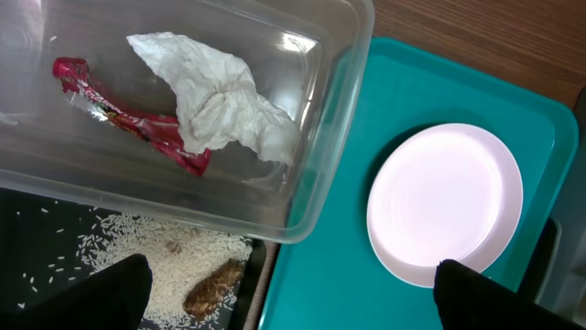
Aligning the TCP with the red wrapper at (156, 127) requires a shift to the left.
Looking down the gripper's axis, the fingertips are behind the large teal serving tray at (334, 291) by 17.5 cm.
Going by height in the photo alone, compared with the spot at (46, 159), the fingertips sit lower.
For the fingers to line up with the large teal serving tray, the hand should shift 4.8 cm right.
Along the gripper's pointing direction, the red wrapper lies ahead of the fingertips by 17.2 cm.
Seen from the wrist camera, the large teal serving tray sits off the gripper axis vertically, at 21.2 cm down.
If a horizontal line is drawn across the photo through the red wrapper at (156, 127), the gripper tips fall below it.
